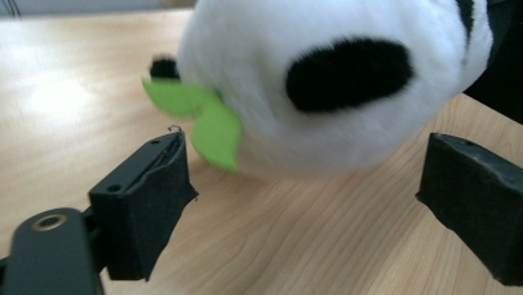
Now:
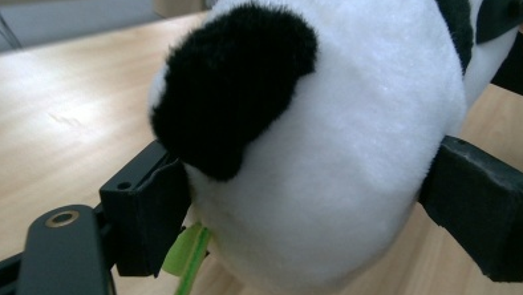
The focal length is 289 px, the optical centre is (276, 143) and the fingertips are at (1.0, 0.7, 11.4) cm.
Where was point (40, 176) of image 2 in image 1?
[67, 143]
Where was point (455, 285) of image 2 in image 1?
[475, 291]
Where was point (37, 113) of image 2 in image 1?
[65, 81]
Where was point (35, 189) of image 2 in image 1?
[60, 156]
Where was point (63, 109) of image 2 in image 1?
[91, 80]
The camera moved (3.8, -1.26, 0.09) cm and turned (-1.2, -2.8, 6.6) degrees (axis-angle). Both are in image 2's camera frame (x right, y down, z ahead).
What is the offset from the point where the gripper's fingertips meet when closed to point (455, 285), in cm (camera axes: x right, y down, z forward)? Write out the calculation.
Same point in image 1: (475, 291)
Lens distortion: small
Without the rotation = (475, 291) rotated by (1.2, 2.8, -6.6) degrees = (510, 264)
Parallax in x = 510 - 455 = 55 px
Pixels from centre = 510 - 276 = 234 px
Depth = (focal length * move right - pixels from centre * move ahead) / parallax = (289 * 3.8 - 234 * 0.09) / 55 = (1098.2 - 21.06) / 55 = 1077.14 / 55 = 19.6 cm
Right of the camera ≈ 12.3 cm
Down from the camera ≈ 9.7 cm
Offset = (right, down, depth) - fingertips = (12.3, 9.7, 19.6) - (1.0, 0.7, 11.4) = (11.3, 9.0, 8.2) cm
Is that point where the fingertips would close? no
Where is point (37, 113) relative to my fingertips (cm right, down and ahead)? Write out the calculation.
Same point in image 1: (65, 81)
Lens distortion: small
Without the rotation = (65, 81) rotated by (1.2, 2.8, -6.6) degrees = (79, 100)
Parallax in x = 79 - 37 = 42 px
Pixels from centre = 79 - 276 = -197 px
Depth = (focal length * move right - pixels from centre * move ahead) / parallax = (289 * 3.8 - (-197) * 0.09) / 42 = (1098.2 - (-17.73)) / 42 = 1115.93 / 42 = 26.6 cm
Right of the camera ≈ -22.2 cm
Down from the camera ≈ -2.8 cm
Offset = (right, down, depth) - fingertips = (-22.2, -2.8, 26.6) - (1.0, 0.7, 11.4) = (-23.2, -3.5, 15.2) cm
Is that point where the fingertips would close? no
